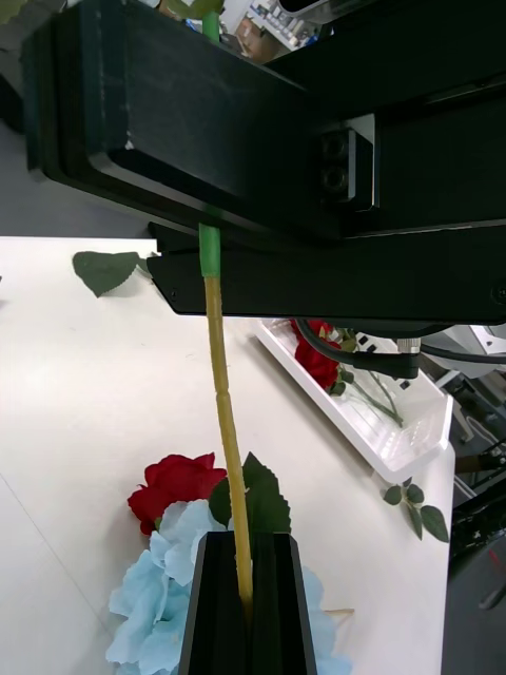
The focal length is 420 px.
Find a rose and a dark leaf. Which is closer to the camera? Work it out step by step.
Rose: pixel (171, 479), depth ≈ 34.6 cm
Dark leaf: pixel (432, 519), depth ≈ 67.8 cm
Comparison: 34.6 < 67.8
Closer: rose
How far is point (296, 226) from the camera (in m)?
0.085
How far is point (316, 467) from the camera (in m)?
0.589
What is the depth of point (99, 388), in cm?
44.1
